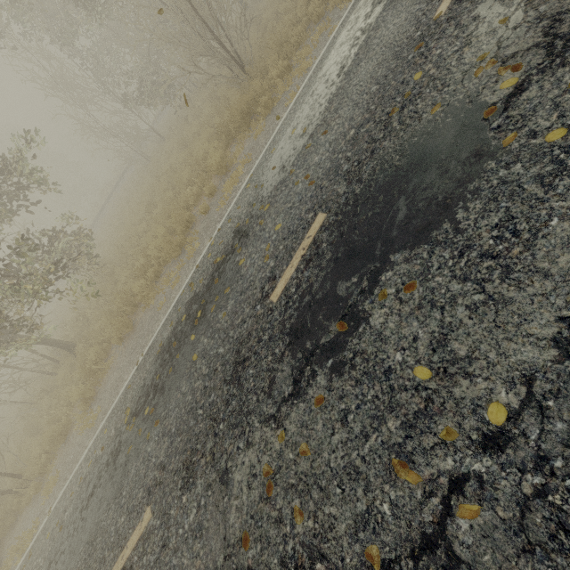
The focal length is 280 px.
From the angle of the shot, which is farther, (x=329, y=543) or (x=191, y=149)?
(x=191, y=149)

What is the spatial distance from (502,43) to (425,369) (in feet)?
12.6

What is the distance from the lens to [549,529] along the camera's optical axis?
1.68 m

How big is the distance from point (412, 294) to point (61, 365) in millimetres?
15068

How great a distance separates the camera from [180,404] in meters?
4.74

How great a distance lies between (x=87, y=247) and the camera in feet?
42.7

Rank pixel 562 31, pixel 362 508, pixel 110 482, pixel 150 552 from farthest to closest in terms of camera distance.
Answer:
pixel 110 482 → pixel 150 552 → pixel 562 31 → pixel 362 508

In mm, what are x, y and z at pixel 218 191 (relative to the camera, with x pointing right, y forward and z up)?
(-2044, 8781, 2868)

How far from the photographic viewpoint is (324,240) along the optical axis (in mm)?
3967

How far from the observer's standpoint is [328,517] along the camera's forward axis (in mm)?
2477

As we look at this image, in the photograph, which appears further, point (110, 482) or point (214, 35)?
point (214, 35)

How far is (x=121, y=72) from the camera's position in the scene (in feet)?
60.5

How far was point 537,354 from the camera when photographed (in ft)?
6.60

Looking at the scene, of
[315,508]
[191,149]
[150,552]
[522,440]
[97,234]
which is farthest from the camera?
[97,234]

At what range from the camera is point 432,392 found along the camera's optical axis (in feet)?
7.68

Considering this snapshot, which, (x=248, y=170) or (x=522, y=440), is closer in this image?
(x=522, y=440)

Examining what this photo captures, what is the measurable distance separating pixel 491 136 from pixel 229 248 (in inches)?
181

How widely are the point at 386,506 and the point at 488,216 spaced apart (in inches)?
103

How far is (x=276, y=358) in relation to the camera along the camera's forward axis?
366 centimetres

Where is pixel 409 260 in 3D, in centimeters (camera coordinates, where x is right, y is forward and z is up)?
(129, 296, 25)

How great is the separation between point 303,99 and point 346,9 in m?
3.48

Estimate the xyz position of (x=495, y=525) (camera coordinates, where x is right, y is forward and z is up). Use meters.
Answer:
(1.34, 1.82, -1.54)

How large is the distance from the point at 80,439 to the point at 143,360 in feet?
12.0
